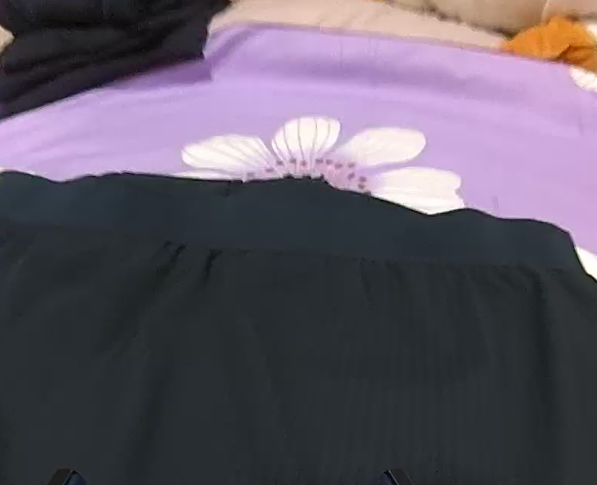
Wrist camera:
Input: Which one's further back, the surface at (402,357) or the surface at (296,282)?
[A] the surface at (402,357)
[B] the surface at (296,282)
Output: B
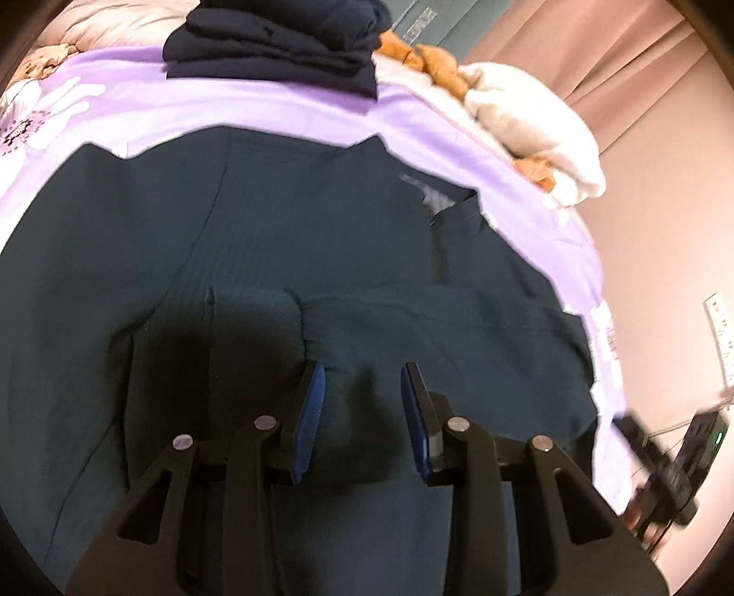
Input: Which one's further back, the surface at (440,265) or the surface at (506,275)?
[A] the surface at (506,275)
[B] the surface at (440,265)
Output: A
